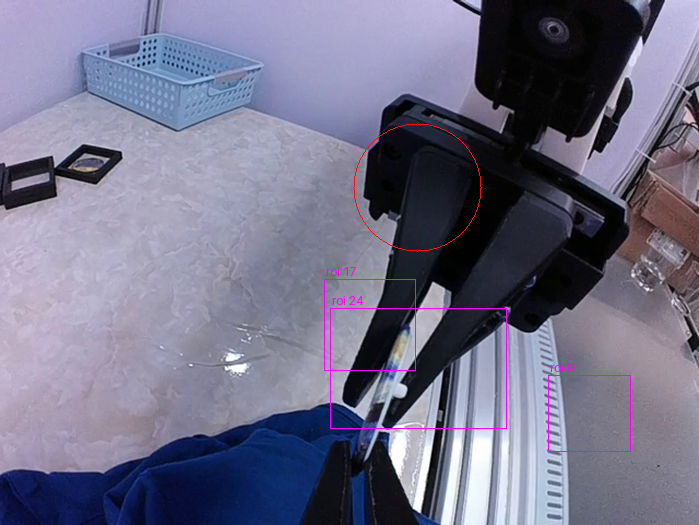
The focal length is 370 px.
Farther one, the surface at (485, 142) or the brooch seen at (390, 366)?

The surface at (485, 142).

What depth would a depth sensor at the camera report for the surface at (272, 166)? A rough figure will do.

Approximately 52 cm.

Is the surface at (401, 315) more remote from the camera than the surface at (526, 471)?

No.

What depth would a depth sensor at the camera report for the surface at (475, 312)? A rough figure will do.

Approximately 10 cm.

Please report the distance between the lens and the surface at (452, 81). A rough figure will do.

Approximately 59 cm.

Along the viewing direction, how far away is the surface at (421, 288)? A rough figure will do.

Approximately 10 cm.

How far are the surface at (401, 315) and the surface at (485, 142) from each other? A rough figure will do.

Approximately 6 cm.

